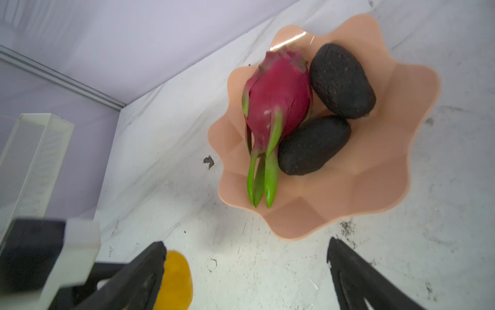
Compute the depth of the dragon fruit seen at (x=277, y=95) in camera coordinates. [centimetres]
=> approximately 19.8 centimetres
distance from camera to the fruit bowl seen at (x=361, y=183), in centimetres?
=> approximately 17.5 centimetres
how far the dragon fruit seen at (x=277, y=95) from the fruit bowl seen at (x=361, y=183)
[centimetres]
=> approximately 12.3 centimetres
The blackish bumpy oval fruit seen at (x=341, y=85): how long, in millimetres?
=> approximately 89 millimetres
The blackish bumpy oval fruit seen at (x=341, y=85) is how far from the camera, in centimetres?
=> approximately 18.4 centimetres
